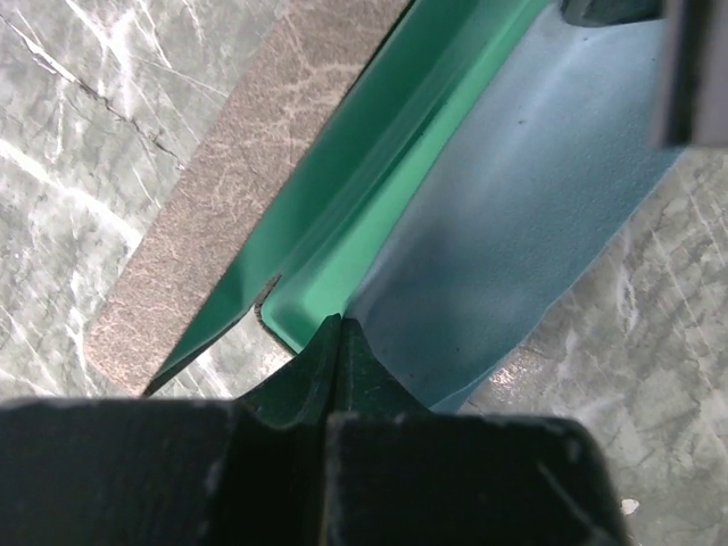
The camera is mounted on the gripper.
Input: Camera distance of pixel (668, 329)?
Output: around 5.8 inches
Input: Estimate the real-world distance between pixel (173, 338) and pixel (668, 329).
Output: around 5.9 inches
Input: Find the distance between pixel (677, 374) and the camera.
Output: around 5.8 inches
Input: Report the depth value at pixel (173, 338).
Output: around 3.3 inches
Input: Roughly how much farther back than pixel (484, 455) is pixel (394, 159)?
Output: around 4.7 inches
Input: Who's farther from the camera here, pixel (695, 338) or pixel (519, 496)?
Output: pixel (695, 338)
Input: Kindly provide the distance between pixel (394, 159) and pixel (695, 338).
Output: around 4.6 inches
